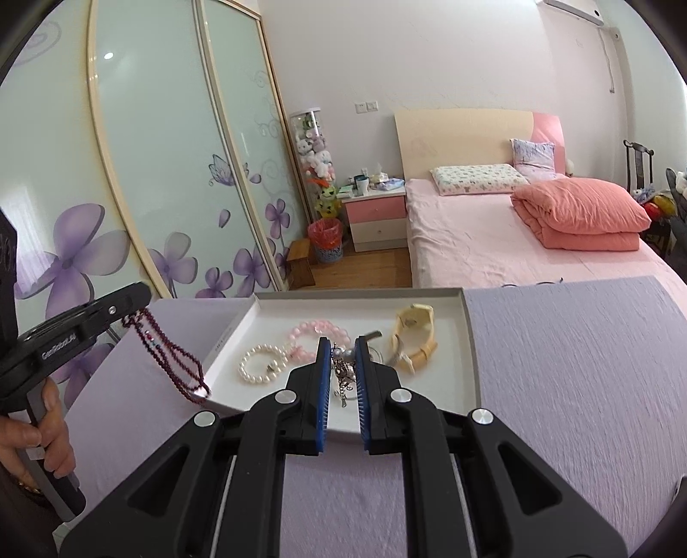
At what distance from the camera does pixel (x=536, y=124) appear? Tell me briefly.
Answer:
The image puts pixel (x=536, y=124) at a depth of 1.44 m.
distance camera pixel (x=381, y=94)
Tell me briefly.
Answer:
The distance from the camera to pixel (x=381, y=94) is 1.68 m.
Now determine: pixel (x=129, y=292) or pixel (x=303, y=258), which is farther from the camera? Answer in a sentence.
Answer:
From the camera's viewpoint, the farther of pixel (x=129, y=292) and pixel (x=303, y=258) is pixel (x=303, y=258).
